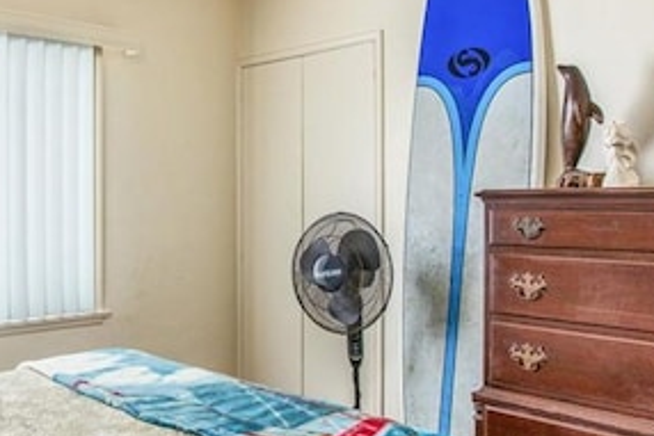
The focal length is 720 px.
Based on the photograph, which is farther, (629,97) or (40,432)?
(629,97)

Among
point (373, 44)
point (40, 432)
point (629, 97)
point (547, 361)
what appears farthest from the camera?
point (373, 44)

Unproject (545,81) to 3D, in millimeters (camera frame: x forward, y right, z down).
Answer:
(2830, 787, -507)

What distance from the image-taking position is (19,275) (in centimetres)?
290

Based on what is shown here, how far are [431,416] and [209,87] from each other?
76.7 inches

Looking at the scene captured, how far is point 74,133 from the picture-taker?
3093mm

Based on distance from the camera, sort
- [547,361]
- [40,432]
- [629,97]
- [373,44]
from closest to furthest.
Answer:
1. [40,432]
2. [547,361]
3. [629,97]
4. [373,44]

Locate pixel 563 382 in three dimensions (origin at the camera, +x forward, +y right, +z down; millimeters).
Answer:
(2227, 672, 482)

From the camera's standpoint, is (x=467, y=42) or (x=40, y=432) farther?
(x=467, y=42)

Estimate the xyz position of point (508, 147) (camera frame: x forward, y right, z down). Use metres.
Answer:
(2.86, 0.66, -0.27)

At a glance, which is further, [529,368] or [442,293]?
[442,293]

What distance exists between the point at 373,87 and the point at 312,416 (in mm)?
1849

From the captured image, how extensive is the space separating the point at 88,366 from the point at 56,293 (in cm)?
83

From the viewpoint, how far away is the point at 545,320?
2.27 m

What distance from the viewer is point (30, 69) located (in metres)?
2.93

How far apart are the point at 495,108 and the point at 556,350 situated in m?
1.05

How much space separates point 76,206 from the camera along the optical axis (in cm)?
312

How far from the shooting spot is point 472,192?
295cm

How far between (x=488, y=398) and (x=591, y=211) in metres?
0.66

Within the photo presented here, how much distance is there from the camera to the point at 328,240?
2909mm

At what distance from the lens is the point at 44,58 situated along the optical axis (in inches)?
117

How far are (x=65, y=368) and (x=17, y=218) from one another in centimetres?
88

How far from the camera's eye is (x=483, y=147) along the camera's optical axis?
9.63ft
